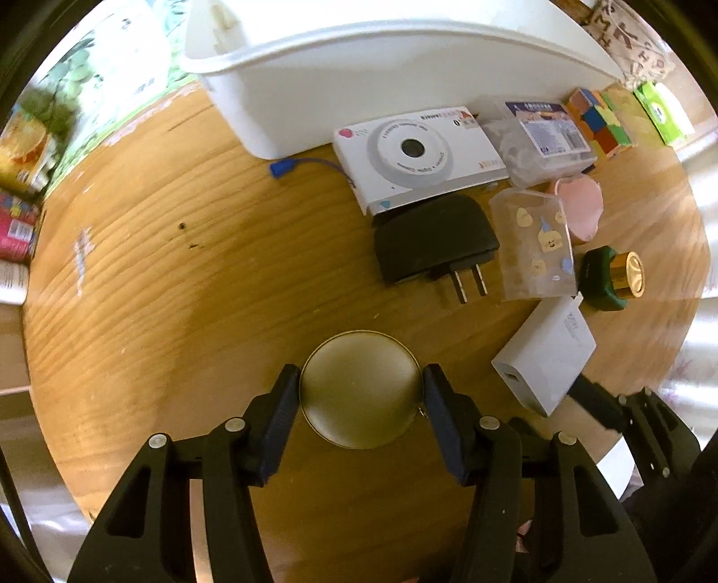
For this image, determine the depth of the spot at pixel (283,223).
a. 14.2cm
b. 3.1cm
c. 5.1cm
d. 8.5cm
a. 14.2cm
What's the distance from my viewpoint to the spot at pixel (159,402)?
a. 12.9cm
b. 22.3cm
a. 12.9cm
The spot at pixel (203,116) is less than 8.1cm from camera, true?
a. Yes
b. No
b. No
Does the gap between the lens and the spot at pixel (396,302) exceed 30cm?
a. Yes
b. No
b. No
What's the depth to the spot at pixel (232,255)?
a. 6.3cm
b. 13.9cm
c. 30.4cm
b. 13.9cm
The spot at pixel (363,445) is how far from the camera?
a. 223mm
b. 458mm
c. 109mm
c. 109mm
